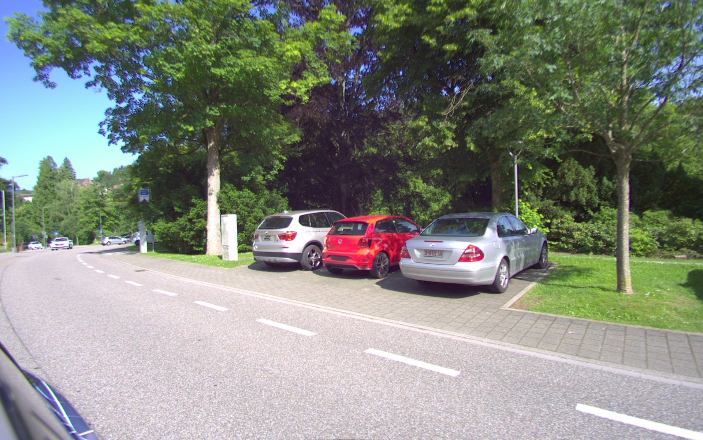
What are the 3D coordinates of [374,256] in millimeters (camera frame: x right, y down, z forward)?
(633, 830, 8276)

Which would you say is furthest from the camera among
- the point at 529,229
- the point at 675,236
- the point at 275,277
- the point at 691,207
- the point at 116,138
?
the point at 116,138

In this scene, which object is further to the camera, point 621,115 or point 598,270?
point 598,270

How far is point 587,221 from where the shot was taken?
60.2 ft

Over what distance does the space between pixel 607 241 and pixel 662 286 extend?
9.55 m

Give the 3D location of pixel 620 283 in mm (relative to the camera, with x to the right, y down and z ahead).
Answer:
(4949, 1145, 6595)

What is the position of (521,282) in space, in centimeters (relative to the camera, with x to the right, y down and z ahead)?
(361, 127, 752)

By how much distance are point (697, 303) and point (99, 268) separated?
54.4 feet

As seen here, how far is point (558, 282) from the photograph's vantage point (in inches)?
291

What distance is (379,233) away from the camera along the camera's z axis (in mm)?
8666

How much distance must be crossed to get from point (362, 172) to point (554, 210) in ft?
50.9

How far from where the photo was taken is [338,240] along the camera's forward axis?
8.45 metres

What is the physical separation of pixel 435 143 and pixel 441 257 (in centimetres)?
962

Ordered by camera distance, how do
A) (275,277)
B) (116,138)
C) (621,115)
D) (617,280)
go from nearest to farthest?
(621,115)
(617,280)
(275,277)
(116,138)

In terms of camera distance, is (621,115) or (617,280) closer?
(621,115)

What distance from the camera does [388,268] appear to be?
28.6ft

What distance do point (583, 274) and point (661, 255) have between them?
8.45 meters

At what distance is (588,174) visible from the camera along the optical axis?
17105mm

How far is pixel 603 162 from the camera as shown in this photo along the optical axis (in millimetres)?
17874

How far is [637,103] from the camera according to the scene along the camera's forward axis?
16.9 feet

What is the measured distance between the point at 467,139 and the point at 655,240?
26.2ft

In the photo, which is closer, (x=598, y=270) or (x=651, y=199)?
(x=598, y=270)

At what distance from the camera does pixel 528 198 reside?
723 inches
